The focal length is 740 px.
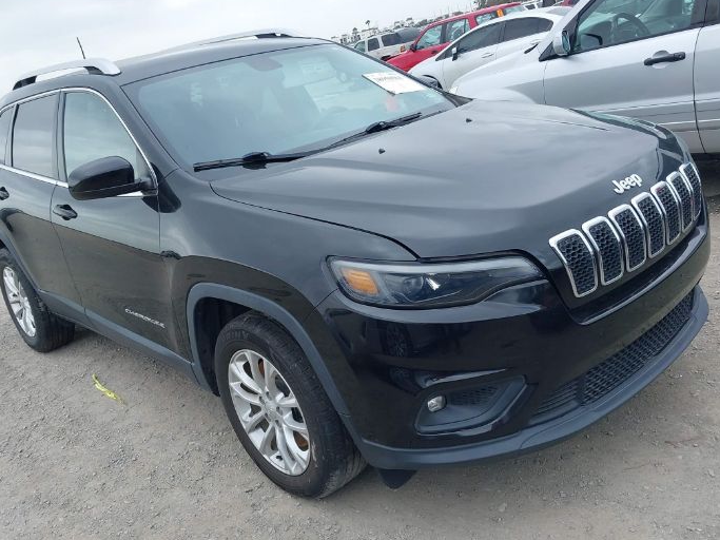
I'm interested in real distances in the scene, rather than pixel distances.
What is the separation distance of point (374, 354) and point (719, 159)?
3.94 m

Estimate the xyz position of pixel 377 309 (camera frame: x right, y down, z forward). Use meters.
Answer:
(0.06, 0.12, 2.28)

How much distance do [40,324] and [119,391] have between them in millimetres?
965

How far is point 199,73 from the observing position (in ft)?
11.6

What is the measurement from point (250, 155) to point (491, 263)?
1276mm

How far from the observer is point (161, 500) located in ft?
10.4

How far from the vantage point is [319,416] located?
256 cm

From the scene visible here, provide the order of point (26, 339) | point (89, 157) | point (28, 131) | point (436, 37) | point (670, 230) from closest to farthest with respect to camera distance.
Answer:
point (670, 230)
point (89, 157)
point (28, 131)
point (26, 339)
point (436, 37)

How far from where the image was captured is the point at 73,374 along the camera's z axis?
4656mm

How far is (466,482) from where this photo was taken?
9.49 ft

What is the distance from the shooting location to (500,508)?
107 inches

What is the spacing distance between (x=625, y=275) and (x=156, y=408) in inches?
102

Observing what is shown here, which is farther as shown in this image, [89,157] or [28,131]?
[28,131]

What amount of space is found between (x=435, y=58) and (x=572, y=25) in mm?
8100

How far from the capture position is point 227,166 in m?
3.04

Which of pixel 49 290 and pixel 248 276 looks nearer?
pixel 248 276

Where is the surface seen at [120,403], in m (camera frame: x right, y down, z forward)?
(-1.35, 0.75, 4.13)

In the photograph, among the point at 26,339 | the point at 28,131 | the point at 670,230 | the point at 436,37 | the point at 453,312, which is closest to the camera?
the point at 453,312

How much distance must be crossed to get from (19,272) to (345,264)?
3256mm

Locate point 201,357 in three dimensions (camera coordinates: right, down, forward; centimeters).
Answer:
(-67, 37, 309)

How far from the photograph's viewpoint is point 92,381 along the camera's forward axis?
449cm

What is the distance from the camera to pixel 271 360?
266 cm

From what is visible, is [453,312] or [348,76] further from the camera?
[348,76]
